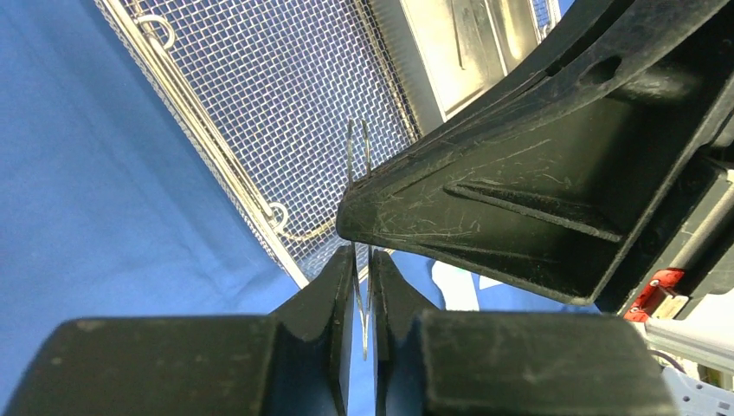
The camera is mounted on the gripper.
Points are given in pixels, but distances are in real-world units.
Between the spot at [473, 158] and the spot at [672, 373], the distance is 46 centimeters.
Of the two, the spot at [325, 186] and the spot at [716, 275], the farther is the spot at [325, 186].
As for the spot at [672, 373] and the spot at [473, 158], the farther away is the spot at [672, 373].
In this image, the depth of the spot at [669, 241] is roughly 9 centimeters.
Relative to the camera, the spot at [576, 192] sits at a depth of 11 centimeters.
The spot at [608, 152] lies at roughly 10 centimeters from the camera.
